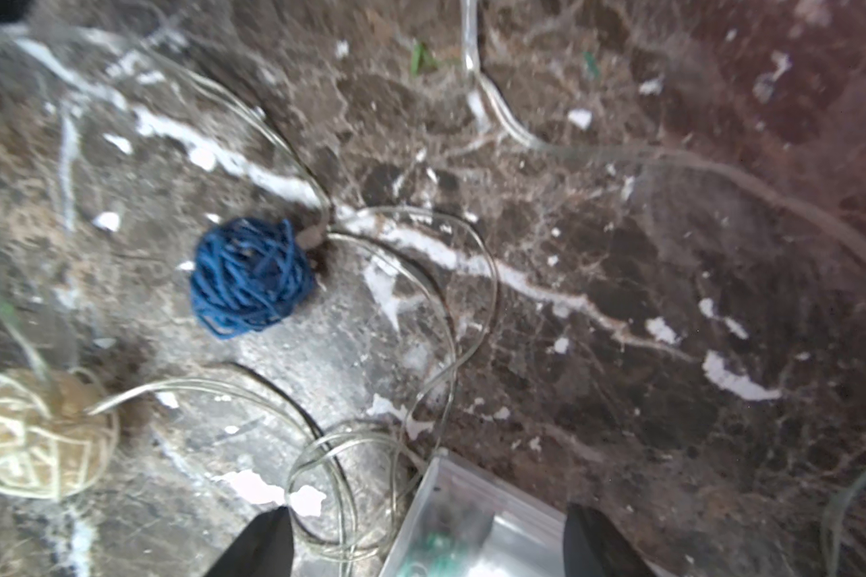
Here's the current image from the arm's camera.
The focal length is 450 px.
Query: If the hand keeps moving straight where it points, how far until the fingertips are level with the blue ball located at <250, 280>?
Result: Something like 3.7 cm.
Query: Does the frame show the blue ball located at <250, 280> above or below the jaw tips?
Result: In the frame, the blue ball located at <250, 280> is above the jaw tips.
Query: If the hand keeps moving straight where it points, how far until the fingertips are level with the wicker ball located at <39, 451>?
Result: Something like 2.0 cm.
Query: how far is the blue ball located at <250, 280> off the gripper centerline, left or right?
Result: 4.3 cm left to line up with the blue ball located at <250, 280>.
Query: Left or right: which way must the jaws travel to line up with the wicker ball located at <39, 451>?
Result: The wicker ball located at <39, 451>? left.
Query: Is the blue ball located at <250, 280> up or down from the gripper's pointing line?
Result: In the tool frame, pointing straight at the blue ball located at <250, 280> requires the gripper to move up.
